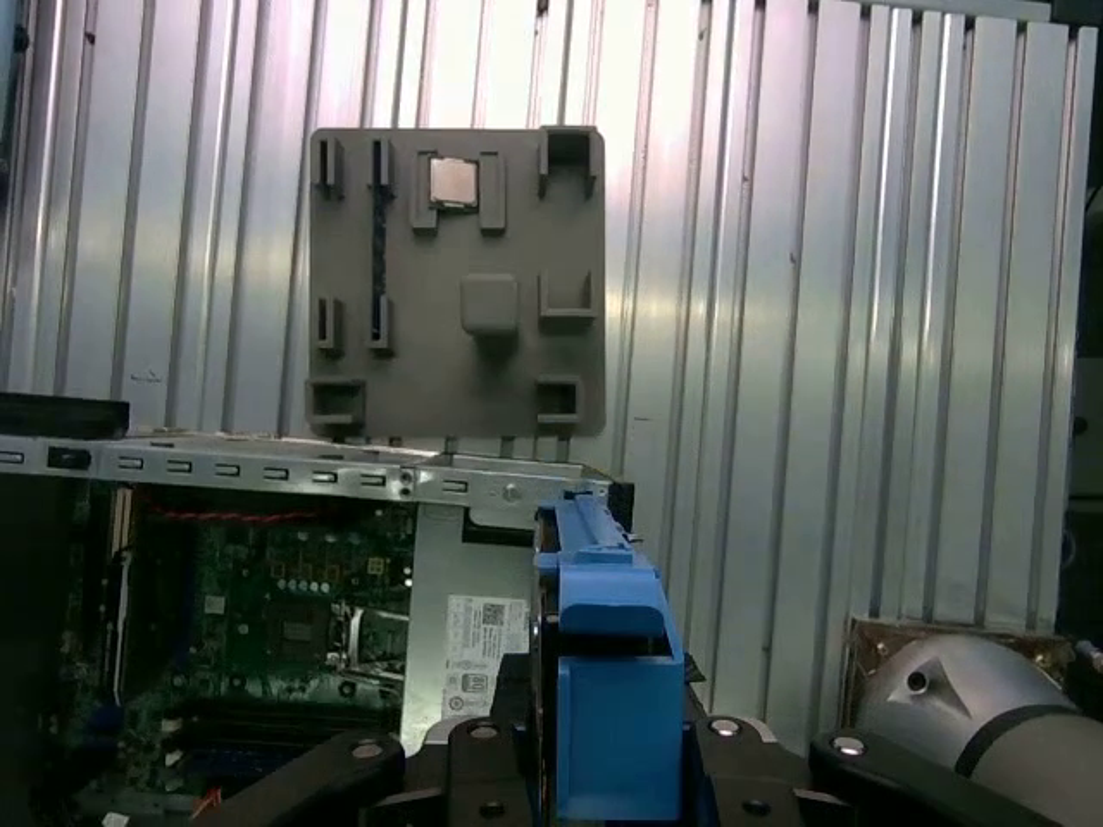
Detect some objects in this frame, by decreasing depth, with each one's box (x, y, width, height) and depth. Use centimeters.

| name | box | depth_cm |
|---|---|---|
| gray plastic tray | [307, 127, 298, 309] | 48.2 |
| silver CPU chip | [429, 157, 48, 53] | 47.5 |
| green motherboard | [59, 493, 356, 301] | 46.3 |

